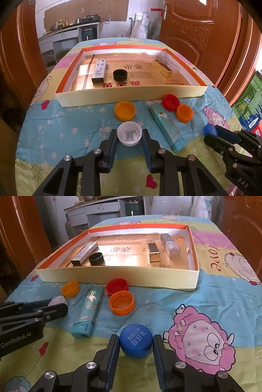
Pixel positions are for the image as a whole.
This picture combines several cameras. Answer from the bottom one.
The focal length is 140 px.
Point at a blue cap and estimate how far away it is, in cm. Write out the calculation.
Pixel: (136, 340)
Opposite edges: (136, 323), (136, 357)
Apparent size = 357 - 323 = 34 px
Actual size ≈ 3.0 cm
Distance from the camera = focal length × actual size / apparent size = 140 × 3.0 / 34 = 12.4 cm
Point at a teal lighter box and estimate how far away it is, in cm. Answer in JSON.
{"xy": [88, 311], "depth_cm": 16.0}
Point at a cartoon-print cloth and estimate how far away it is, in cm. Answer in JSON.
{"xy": [219, 301], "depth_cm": 16.0}
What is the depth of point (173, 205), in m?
1.626
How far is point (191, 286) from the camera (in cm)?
17.2
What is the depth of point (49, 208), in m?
1.918
